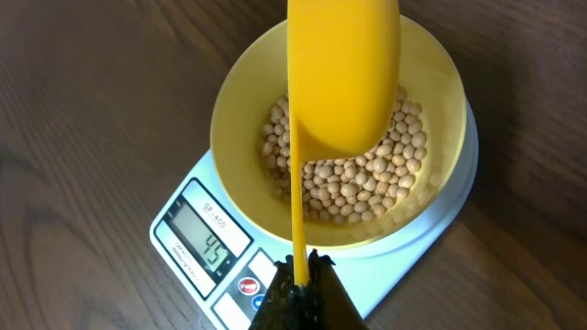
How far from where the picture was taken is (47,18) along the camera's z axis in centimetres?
37.8

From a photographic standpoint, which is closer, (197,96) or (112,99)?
(197,96)

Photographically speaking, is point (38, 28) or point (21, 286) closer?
point (21, 286)

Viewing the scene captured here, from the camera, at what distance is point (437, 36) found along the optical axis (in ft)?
0.767

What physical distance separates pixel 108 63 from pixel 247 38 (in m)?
0.151

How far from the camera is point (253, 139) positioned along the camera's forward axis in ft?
0.635

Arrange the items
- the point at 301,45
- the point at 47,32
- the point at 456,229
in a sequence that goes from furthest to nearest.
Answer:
the point at 47,32, the point at 456,229, the point at 301,45

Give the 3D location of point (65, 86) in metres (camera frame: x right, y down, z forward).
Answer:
(-0.235, -0.081, 0.340)

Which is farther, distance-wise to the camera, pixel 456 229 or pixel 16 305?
pixel 16 305

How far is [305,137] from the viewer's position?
0.098 meters

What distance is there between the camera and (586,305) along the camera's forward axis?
17.3 centimetres

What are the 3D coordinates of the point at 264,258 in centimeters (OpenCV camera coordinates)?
(-1.8, 5.9, 20.9)

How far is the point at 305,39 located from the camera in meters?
0.091

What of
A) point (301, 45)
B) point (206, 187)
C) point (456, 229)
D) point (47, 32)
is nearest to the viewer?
point (301, 45)

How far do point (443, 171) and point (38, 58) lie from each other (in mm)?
429

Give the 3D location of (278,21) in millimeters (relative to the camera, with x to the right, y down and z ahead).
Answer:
(-13, -120, 280)

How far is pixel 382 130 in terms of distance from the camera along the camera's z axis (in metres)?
0.104

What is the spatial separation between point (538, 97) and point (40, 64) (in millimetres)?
462

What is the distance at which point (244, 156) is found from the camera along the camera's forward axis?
0.603 feet

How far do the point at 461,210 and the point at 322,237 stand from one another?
101 millimetres

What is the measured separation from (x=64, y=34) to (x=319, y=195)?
358 mm

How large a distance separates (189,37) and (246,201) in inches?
8.23

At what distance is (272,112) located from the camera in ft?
0.655
